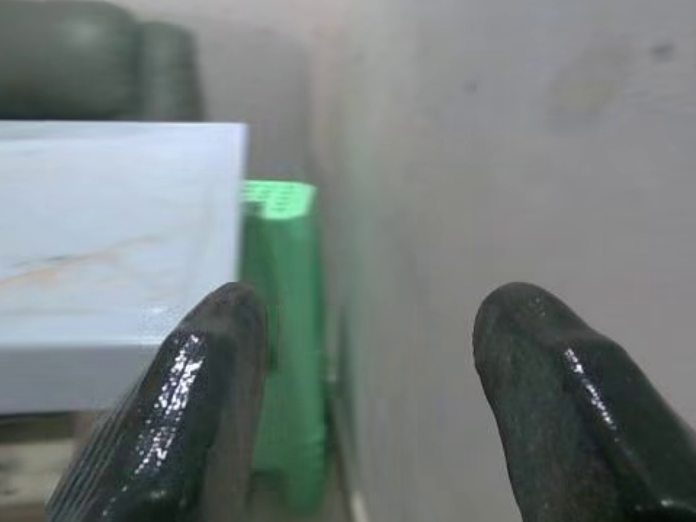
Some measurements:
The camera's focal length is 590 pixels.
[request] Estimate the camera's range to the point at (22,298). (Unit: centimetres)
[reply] Approx. 35.2 centimetres.
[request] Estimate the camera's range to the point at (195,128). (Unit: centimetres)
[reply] Approx. 87.7 centimetres.
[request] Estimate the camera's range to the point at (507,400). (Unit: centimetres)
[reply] Approx. 8.8 centimetres.
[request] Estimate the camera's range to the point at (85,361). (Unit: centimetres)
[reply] Approx. 31.6 centimetres.
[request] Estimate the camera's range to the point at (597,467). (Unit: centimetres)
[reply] Approx. 6.3 centimetres.
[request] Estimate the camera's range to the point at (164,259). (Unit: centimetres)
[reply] Approx. 42.5 centimetres.
